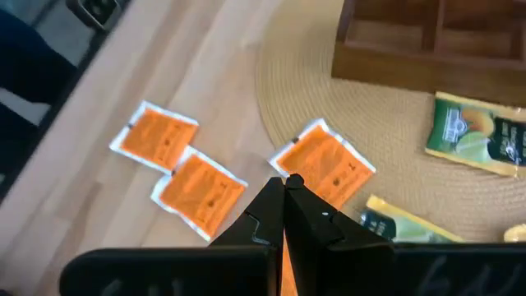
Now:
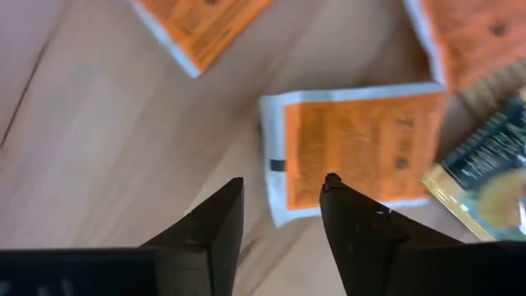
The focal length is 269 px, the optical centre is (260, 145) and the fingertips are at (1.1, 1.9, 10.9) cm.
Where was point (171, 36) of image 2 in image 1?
[196, 224]
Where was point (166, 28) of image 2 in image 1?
[193, 221]
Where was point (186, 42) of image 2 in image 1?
[203, 225]
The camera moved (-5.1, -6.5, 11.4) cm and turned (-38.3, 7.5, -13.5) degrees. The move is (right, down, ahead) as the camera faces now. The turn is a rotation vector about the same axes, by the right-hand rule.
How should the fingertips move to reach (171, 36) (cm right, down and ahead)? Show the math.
Match in image 1: (196, 224)
Lens distortion: small
Corrected for the turn = (196, 224) rotated by (38.3, -7.5, 13.5) degrees = (156, 13)
Shift in y = 13 − 36 = -23 px
Pixels from centre = 13 − 145 = -132 px
Depth = (focal length × move down − pixels from centre × move ahead) ÷ shift = (269 × (-6.5) − (-132) × 11.4) ÷ (-23) = (-1748.5 − (-1504.8)) ÷ (-23) = -243.7 ÷ (-23) = 10.6 cm
Right of the camera = (x − centre x) × depth ÷ focal length = (171 − 260) × 10.6 ÷ 269 = -3.5 cm
Down from the camera = (y − centre y) × depth ÷ focal length = (36 − 145) × 10.6 ÷ 269 = -4.3 cm
From the fingertips = (right, down, depth) − fingertips = (-3.5, -4.3, 10.6) − (1.1, 1.9, 10.9) = (-4.6, -6.2, -0.3) cm
Would the fingertips close on that exact spot? no
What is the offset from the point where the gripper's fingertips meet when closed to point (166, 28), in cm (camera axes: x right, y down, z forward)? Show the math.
Match in image 1: (193, 221)
Lens distortion: small
Corrected for the turn = (193, 221) rotated by (38.3, -7.5, 13.5) degrees = (153, 9)
Shift in y = 9 − 28 = -19 px
Pixels from centre = 9 − 145 = -136 px
Depth = (focal length × move down − pixels from centre × move ahead) ÷ shift = (269 × (-6.5) − (-136) × 11.4) ÷ (-19) = (-1748.5 − (-1550.4)) ÷ (-19) = -198.1 ÷ (-19) = 10.4 cm
Right of the camera = (x − centre x) × depth ÷ focal length = (166 − 260) × 10.4 ÷ 269 = -3.6 cm
Down from the camera = (y − centre y) × depth ÷ focal length = (28 − 145) × 10.4 ÷ 269 = -4.5 cm
From the fingertips = (right, down, depth) − fingertips = (-3.6, -4.5, 10.4) − (1.1, 1.9, 10.9) = (-4.7, -6.4, -0.5) cm
Would the fingertips close on that exact spot? no
